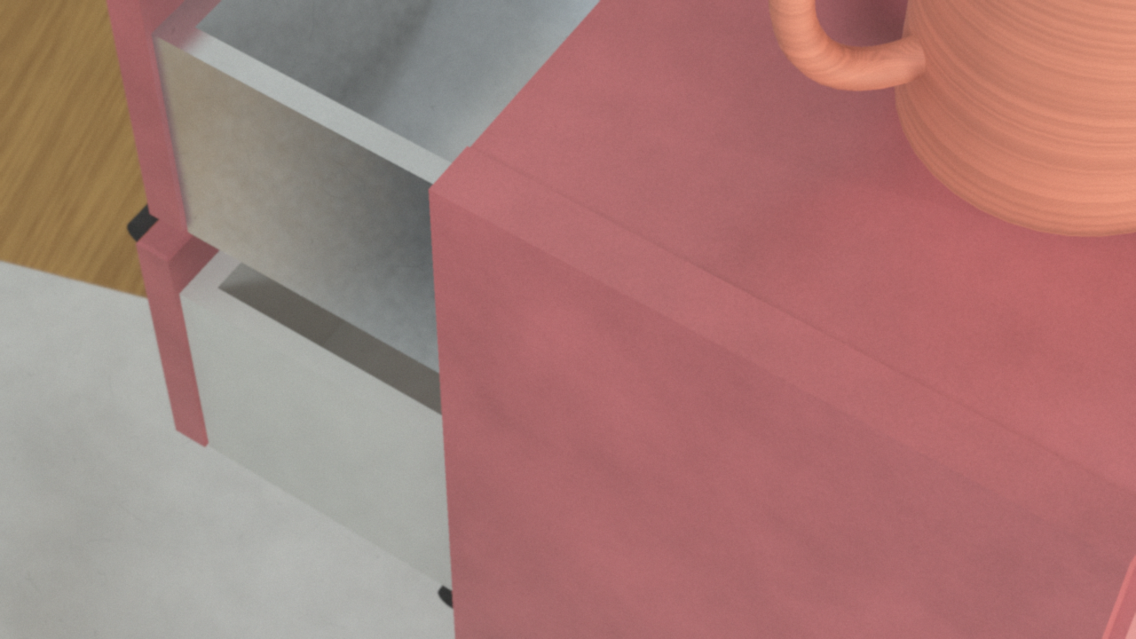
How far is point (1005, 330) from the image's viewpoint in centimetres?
56.1

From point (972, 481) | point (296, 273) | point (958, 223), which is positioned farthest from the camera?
point (296, 273)

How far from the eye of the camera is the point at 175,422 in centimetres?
82.4

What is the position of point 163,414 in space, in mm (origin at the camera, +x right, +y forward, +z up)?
(-204, 1285, -48)

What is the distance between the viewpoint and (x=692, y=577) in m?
0.642

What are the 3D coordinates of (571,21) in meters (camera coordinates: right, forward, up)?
(0.001, 0.770, 0.090)

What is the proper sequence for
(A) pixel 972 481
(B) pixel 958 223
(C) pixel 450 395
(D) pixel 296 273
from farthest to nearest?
(D) pixel 296 273
(C) pixel 450 395
(B) pixel 958 223
(A) pixel 972 481

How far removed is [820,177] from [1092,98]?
0.237 ft

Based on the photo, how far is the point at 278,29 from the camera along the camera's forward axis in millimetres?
699

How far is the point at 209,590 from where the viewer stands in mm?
1227

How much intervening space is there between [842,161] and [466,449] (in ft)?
0.449

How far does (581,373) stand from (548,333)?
1.3 cm

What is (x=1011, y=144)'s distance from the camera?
1.832 ft

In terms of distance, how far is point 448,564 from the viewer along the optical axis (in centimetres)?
78.4

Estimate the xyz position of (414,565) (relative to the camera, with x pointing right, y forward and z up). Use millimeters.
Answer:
(-48, 801, -77)

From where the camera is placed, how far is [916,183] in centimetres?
58.5

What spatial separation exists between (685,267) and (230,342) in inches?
9.11

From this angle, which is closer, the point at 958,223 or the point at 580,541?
the point at 958,223

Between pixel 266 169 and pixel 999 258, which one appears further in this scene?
pixel 266 169

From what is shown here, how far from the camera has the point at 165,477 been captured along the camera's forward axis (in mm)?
1264

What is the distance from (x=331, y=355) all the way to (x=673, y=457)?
0.564ft

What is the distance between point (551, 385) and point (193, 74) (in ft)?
0.430

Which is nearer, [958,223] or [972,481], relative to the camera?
[972,481]
